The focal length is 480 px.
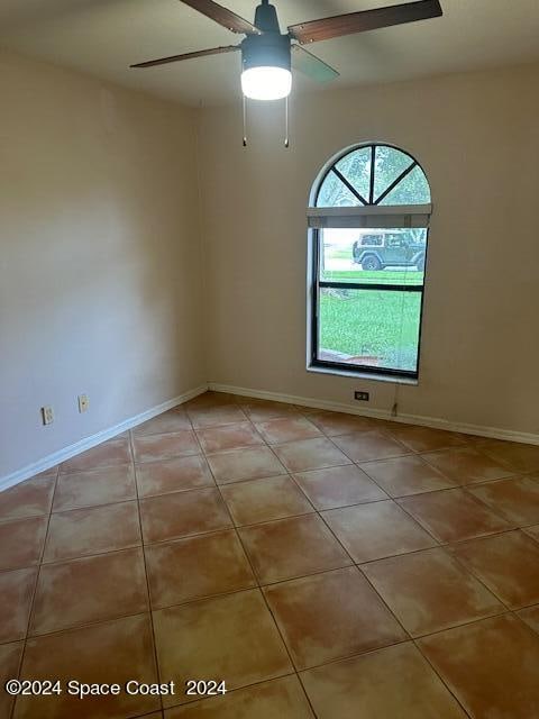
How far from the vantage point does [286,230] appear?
3.90 metres

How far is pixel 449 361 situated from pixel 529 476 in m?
0.96

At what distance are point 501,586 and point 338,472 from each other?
1172mm

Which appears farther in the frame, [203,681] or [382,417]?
[382,417]

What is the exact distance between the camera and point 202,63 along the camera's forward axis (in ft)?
9.44

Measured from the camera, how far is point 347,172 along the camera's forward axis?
3680 millimetres

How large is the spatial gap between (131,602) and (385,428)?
7.61 feet

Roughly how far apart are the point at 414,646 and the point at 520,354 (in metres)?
2.25

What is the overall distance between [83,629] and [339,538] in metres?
1.21

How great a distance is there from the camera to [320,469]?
311 centimetres

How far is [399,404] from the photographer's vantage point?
383 centimetres

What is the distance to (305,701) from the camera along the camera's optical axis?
158 centimetres

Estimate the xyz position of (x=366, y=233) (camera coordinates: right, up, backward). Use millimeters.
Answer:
(748, 972, -3701)

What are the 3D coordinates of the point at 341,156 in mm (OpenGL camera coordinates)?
(551, 1542, -3658)

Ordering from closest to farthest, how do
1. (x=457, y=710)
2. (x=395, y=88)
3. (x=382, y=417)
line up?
(x=457, y=710), (x=395, y=88), (x=382, y=417)

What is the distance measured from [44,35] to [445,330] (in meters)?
3.02

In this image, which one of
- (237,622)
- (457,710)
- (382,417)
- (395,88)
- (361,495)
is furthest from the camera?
(382,417)

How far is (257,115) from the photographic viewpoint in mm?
3783

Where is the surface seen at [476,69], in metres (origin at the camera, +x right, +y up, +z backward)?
(1.31, 1.83, -3.04)

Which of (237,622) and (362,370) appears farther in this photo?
(362,370)

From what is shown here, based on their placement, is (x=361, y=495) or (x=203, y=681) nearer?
(x=203, y=681)

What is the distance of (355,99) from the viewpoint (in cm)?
345

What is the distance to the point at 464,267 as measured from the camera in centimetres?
338
